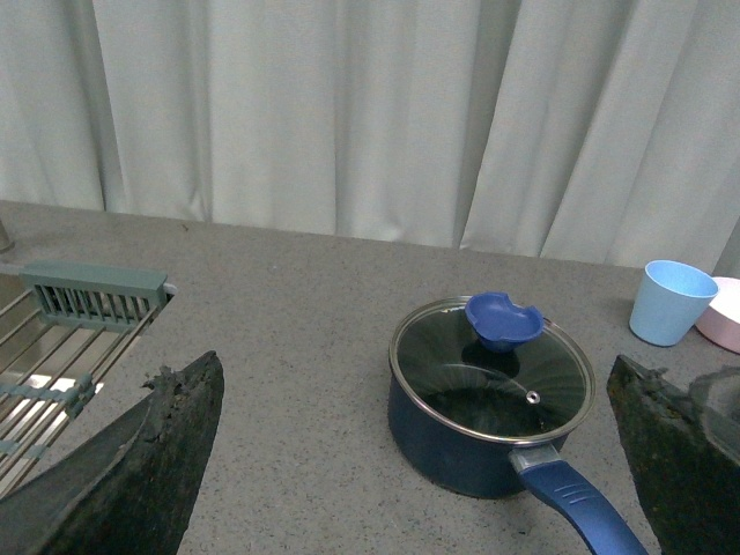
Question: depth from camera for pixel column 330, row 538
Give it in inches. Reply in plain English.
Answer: In this image, the depth of pixel column 330, row 538 is roughly 13.4 in.

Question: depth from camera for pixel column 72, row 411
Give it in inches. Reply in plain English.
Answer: In this image, the depth of pixel column 72, row 411 is roughly 18.4 in.

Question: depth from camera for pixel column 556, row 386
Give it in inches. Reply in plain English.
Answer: In this image, the depth of pixel column 556, row 386 is roughly 14.9 in.

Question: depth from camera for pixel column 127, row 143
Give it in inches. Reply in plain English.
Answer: In this image, the depth of pixel column 127, row 143 is roughly 27.2 in.

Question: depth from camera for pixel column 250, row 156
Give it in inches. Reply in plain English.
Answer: In this image, the depth of pixel column 250, row 156 is roughly 26.8 in.

